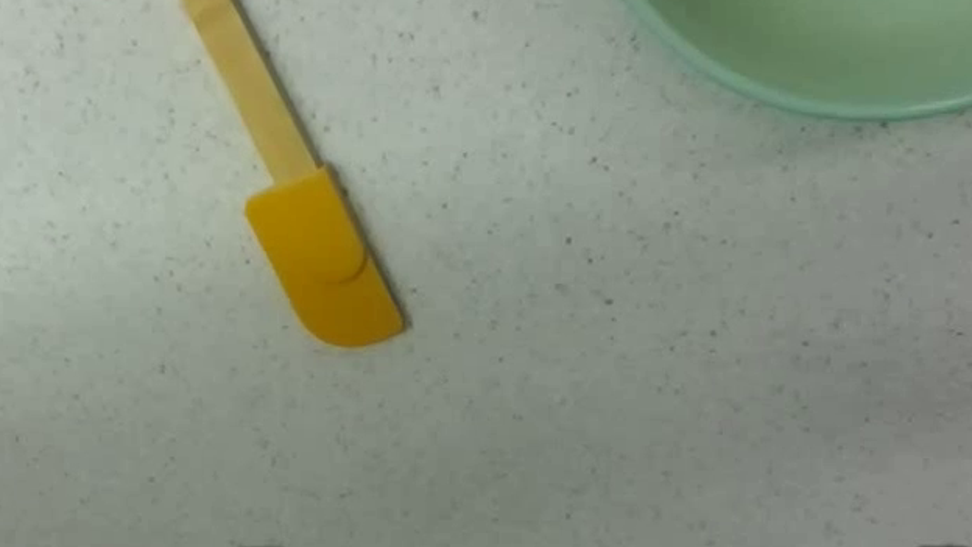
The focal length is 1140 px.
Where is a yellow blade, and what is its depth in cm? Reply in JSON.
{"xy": [299, 217], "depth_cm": 40.9}
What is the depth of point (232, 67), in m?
0.385
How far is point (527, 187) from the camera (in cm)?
40.1
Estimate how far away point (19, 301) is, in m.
0.445
